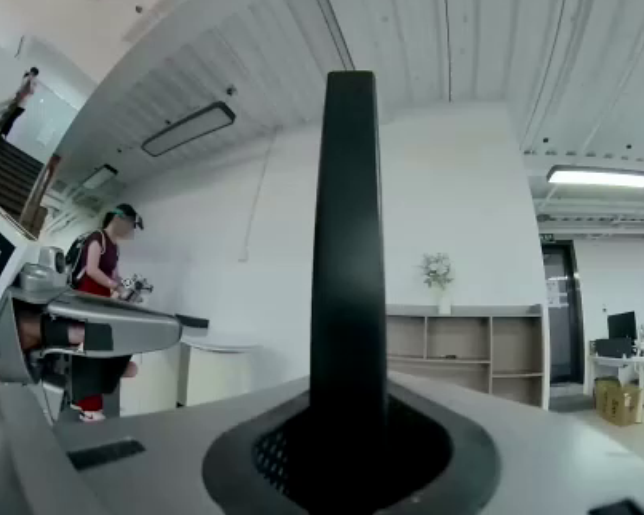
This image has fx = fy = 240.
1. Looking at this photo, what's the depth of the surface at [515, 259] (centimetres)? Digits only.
105
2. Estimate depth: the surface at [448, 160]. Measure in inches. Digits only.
54
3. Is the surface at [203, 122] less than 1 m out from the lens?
No
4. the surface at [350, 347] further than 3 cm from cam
Yes
